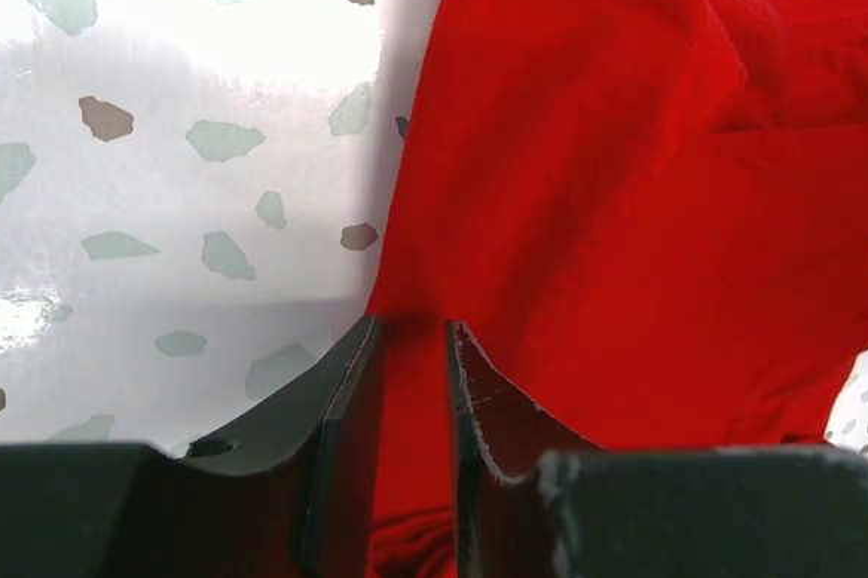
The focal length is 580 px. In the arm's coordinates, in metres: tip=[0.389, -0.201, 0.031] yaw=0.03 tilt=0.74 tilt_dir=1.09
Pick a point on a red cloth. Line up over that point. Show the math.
Red cloth: pixel (641, 281)
Where the gripper would land: (400, 317)
Gap right in the picture ≈ 0.085 m
Gap up in the picture ≈ -0.001 m
Picture right, in the arm's axes = (cos(yaw), sin(yaw)) = (cos(0.03), sin(0.03)) = (1.000, 0.030)
Picture up, in the arm's axes = (-sin(yaw), cos(yaw)) = (-0.030, 1.000)
Move = gap right · picture right + gap up · picture up = 0.085 · (1.000, 0.030) + (-0.001) · (-0.030, 1.000) = (0.085, 0.002) m
Goal = tip + move = (0.389, -0.201) + (0.085, 0.002) = (0.474, -0.199) m
Distance to move = √(0.085² + 0.002²) = 0.085 m
Lined up already (within 0.02 m)? 0.085 ≥ 0.02, so no
